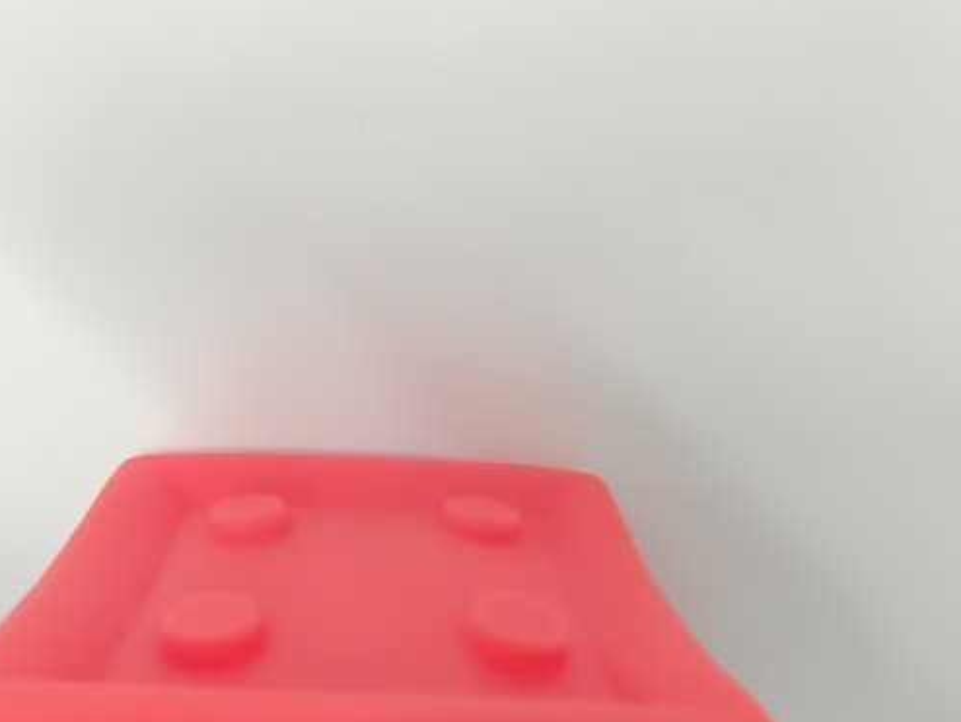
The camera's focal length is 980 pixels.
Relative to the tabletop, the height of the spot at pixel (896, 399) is 0.0 centimeters.
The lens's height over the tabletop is 10.9 centimeters.
